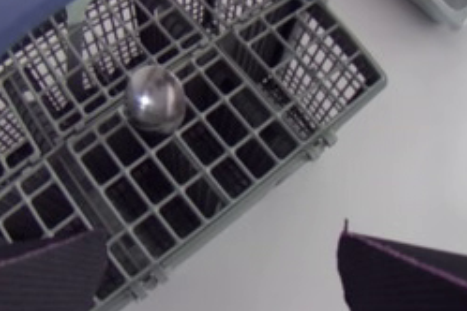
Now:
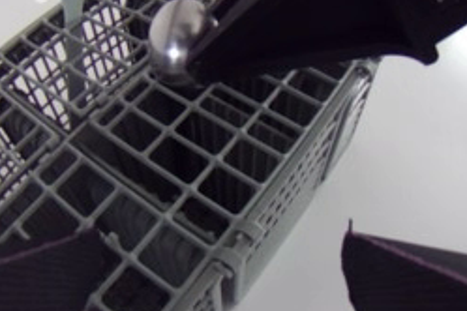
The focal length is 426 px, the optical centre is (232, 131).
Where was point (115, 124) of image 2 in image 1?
[85, 153]
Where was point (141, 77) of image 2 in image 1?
[116, 112]
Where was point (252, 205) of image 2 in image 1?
[169, 252]
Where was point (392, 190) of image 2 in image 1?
[335, 210]
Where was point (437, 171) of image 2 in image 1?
[384, 205]
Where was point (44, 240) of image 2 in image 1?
on the gripper
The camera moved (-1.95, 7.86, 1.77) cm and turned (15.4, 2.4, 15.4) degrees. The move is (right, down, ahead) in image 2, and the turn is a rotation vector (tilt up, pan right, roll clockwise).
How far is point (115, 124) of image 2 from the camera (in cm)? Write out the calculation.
Match in image 1: (85, 153)
Lens distortion: too large to triangulate
Depth by eye ≈ 15.5 cm
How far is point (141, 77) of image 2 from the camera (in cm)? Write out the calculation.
Match in image 1: (116, 112)
Lens distortion: small
Without the rotation = (116, 112) rotated by (-15.4, -2.4, -15.4) degrees = (107, 263)
Disparity in y = 263 - 77 = 186 px
Pixels from centre = 263 - 131 = 132 px
Depth = (focal length * move down - pixels from centre * move ahead) / disparity = (426 * 7.86 - 132 * 1.77) / 186 = (3348.36 - 233.64) / 186 = 3114.72 / 186 = 16.7 cm
